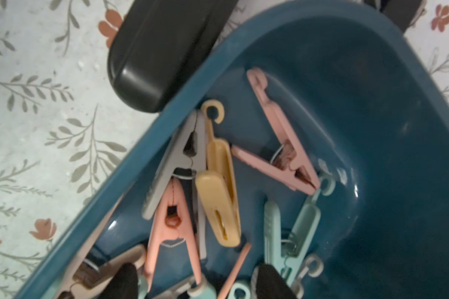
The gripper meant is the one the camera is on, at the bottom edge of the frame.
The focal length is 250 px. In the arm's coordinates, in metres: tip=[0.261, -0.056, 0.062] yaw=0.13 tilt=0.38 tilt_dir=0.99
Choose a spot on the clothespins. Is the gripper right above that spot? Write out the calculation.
Clothespins: at (175, 224)
Where the gripper would land: (180, 226)
Error right in the picture ~ -0.002 m
Error up in the picture ~ 0.000 m
Picture right, in the arm's axes = (cos(yaw), sin(yaw)) = (cos(0.13), sin(0.13)) = (0.992, 0.130)
Picture up, in the arm's axes = (-sin(yaw), cos(yaw)) = (-0.130, 0.992)
Move = error right * picture right + error up * picture up = -0.002 * (0.992, 0.130) + 0.000 * (-0.130, 0.992) = (-0.002, 0.000) m
Target = tip + move = (0.261, -0.056) + (-0.002, 0.000) = (0.259, -0.056) m
Length of the move = sqrt((-0.002)**2 + 0.000**2) = 0.002 m
Lined up (within 0.02 m)? 0.002 < 0.02, so yes
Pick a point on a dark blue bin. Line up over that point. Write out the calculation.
Dark blue bin: at (404, 134)
Where the gripper would land: (180, 226)
Error right in the picture ~ 0.101 m
Error up in the picture ~ 0.047 m
Picture right, in the arm's axes = (cos(yaw), sin(yaw)) = (cos(0.13), sin(0.13)) = (0.992, 0.130)
Picture up, in the arm's axes = (-sin(yaw), cos(yaw)) = (-0.130, 0.992)
Move = error right * picture right + error up * picture up = 0.101 * (0.992, 0.130) + 0.047 * (-0.130, 0.992) = (0.094, 0.060) m
Target = tip + move = (0.261, -0.056) + (0.094, 0.060) = (0.355, 0.004) m
Length of the move = sqrt(0.094**2 + 0.060**2) = 0.112 m
Lined up before moving (within 0.02 m)? 0.112 >= 0.02, so no
